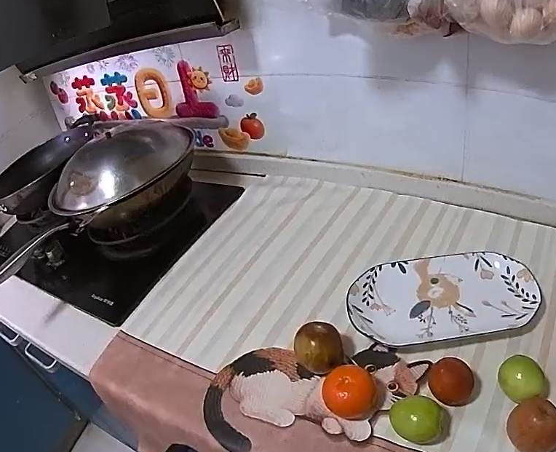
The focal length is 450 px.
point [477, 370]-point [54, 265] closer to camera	point [477, 370]
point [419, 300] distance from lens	60.1 centimeters
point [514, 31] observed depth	48.1 centimeters
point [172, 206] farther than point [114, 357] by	18.9 centimeters
